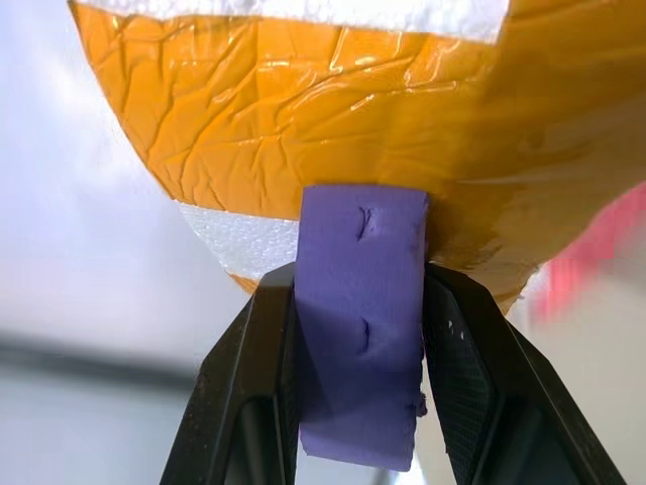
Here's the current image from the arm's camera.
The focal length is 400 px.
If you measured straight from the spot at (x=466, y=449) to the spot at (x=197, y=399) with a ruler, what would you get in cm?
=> about 4.7 cm
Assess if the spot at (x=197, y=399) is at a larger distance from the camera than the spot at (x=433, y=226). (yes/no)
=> no
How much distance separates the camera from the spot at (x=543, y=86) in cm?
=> about 6.6 cm
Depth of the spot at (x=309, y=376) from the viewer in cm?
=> about 8.3 cm
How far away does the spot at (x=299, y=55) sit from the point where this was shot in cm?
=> about 6.6 cm
